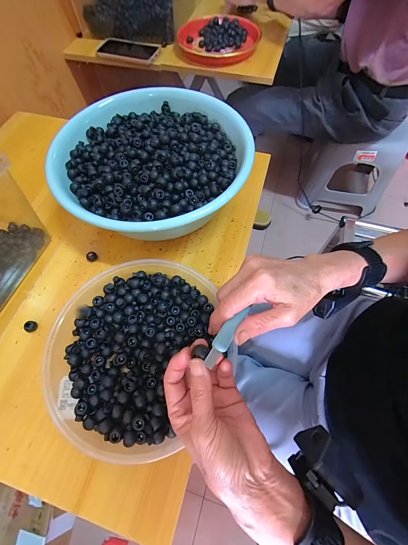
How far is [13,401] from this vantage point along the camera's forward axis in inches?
12.45

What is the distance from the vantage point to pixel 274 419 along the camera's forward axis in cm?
39.4

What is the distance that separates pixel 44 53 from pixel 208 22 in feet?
1.428

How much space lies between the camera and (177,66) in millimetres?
639

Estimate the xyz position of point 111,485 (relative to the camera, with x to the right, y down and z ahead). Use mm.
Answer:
(-102, 235, 277)

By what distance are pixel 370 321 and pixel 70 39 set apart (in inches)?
39.18

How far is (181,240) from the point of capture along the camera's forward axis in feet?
1.367

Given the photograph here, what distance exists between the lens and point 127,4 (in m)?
0.715

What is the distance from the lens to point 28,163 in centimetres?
54.6

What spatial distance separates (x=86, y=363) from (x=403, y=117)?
3.403ft

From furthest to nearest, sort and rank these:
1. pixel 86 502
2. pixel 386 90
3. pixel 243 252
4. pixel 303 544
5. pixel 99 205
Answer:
1. pixel 386 90
2. pixel 243 252
3. pixel 99 205
4. pixel 86 502
5. pixel 303 544

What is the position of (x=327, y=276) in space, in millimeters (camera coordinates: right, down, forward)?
(127, 4, 256)

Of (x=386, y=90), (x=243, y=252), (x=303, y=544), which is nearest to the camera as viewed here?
(x=303, y=544)

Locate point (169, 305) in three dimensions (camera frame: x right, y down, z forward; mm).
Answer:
(-49, 47, 353)

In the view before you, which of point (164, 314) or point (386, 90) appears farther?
point (386, 90)

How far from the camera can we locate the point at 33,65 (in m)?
0.632

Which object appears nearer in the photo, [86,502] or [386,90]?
[86,502]

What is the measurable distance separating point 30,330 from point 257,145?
3.796 ft

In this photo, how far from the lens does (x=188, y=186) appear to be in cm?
37.2

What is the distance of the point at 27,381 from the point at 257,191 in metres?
0.462

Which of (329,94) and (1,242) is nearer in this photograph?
(1,242)

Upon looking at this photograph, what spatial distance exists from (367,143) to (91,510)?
3.483 ft

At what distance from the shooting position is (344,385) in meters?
0.344
